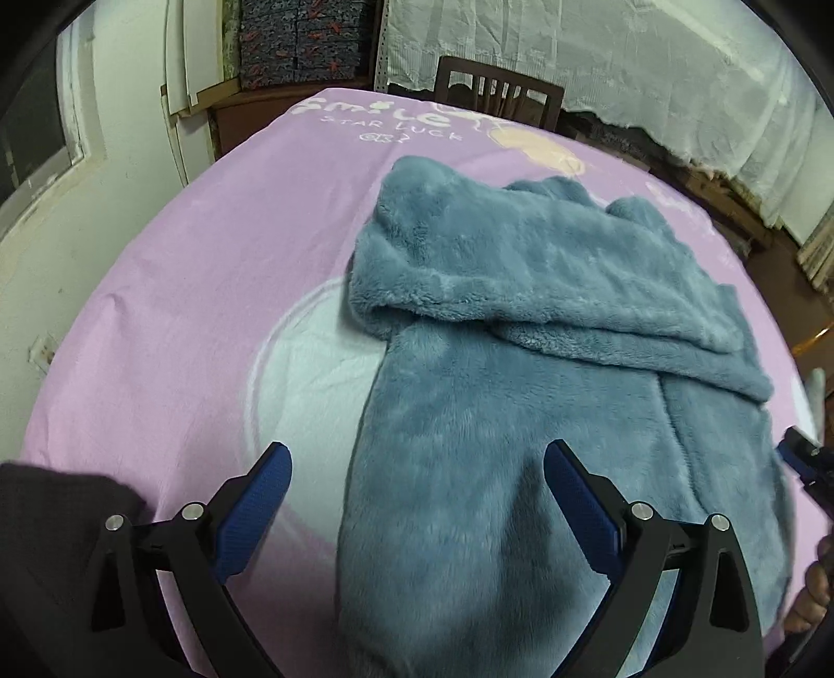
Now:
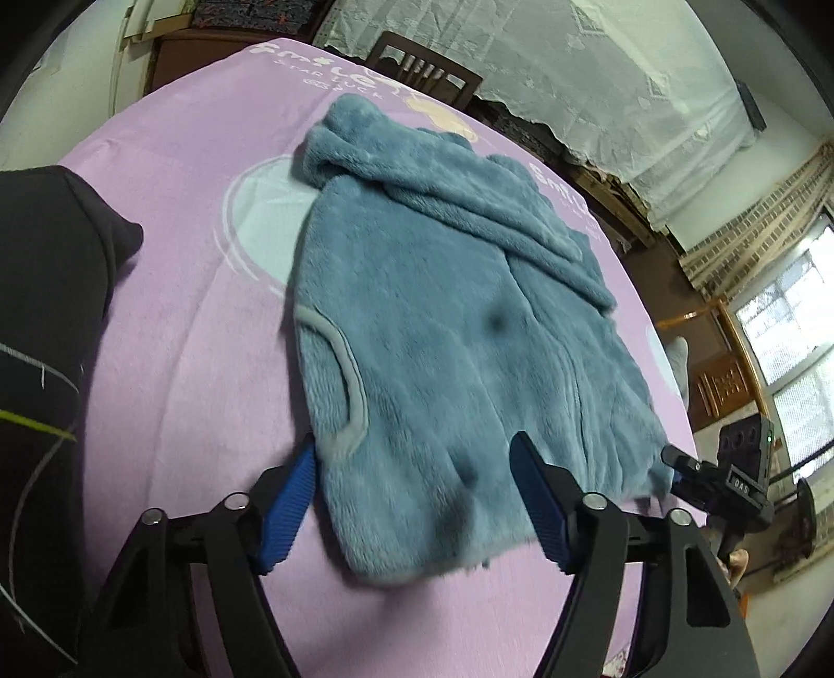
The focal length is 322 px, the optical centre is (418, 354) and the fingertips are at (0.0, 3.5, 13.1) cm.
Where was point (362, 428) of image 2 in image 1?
out of view
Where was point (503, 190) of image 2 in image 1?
[646, 269]
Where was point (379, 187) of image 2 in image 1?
[475, 325]
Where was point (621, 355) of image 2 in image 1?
[774, 470]
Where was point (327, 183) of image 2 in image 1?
[392, 340]
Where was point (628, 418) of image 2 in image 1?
[767, 569]
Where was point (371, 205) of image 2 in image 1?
[463, 369]
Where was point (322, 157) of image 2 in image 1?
[372, 302]
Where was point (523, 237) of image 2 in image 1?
[681, 347]
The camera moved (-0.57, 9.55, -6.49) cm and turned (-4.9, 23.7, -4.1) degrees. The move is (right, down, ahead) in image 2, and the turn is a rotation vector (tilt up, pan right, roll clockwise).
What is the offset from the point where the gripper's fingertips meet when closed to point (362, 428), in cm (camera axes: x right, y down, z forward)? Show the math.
Match in image 1: out of view, so can't triangulate
Depth ≈ 11.1 cm
Right of the camera = (x − centre x) × depth ÷ focal length = (362 − 418) × 11.1 ÷ 322 = -1.9 cm
Down from the camera = (y − centre y) × depth ÷ focal length = (428 − 354) × 11.1 ÷ 322 = 2.6 cm
Offset = (right, down, depth) − fingertips = (-1.9, 2.6, 11.1) − (0.0, 3.5, 13.1) = (-1.9, -0.9, -2.0) cm
Between the fingers? maybe
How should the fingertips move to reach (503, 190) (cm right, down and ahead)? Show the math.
Match in image 1: (646, 269)
Lens distortion: too large to triangulate
Depth ≈ 28.0 cm
Right of the camera ≈ 8.3 cm
Down from the camera ≈ -16.2 cm
Offset = (right, down, depth) − fingertips = (8.3, -16.2, 28.0) − (0.0, 3.5, 13.1) = (8.3, -19.7, 14.9) cm
Between the fingers? no
